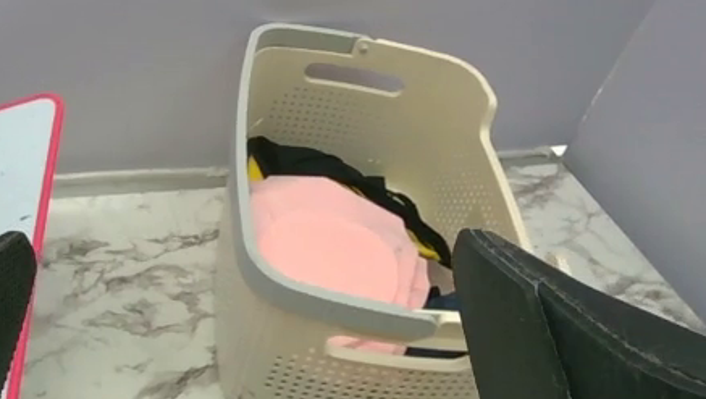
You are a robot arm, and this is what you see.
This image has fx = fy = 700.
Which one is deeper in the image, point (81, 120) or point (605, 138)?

It's point (605, 138).

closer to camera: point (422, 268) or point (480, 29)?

Pretty sure it's point (422, 268).

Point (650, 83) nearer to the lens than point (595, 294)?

No.

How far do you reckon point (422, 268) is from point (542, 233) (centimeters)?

approx 31.9cm

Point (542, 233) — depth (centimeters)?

Somewhere near 92.8cm.

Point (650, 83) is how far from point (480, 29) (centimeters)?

Looks like 27.2cm.

